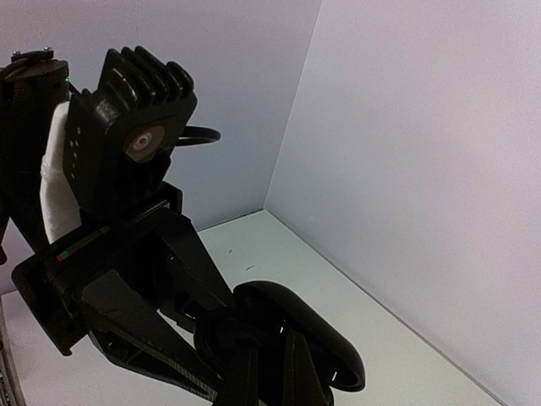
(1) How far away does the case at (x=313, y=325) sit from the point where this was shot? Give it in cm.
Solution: approximately 10.1cm
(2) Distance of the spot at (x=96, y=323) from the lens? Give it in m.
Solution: approximately 0.098m
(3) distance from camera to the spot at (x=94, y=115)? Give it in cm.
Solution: approximately 6.3cm
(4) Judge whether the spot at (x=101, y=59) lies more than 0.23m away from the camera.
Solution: yes
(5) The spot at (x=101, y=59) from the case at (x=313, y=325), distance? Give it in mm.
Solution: approximately 439mm
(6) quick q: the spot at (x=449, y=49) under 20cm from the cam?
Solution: no
